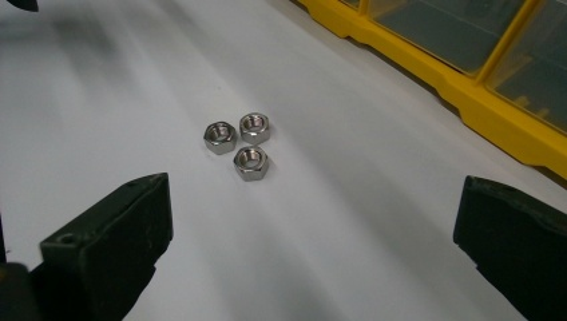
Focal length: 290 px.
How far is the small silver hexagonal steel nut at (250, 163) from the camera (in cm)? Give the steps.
Actual size ≈ 2.2 cm
Opposite edges: (234, 163), (268, 163)
Size in pixels = 268 - 234 = 34 px
Depth = focal length · actual size / size in pixels = 290 · 2.2 / 34 = 18.8 cm
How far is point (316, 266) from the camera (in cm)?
16.4
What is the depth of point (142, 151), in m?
0.217
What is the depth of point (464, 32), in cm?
20.8
